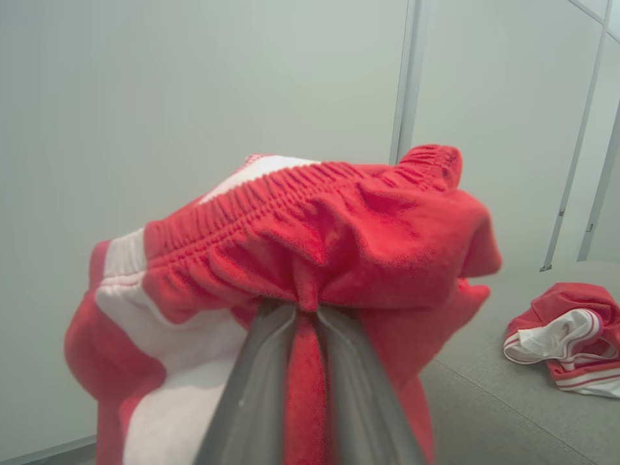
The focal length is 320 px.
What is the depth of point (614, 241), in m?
1.19
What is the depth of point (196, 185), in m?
0.60
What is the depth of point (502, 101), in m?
0.98
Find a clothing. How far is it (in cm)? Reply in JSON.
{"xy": [574, 331], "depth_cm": 40.8}
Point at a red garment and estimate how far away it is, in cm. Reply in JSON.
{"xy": [361, 236], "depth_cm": 7.0}
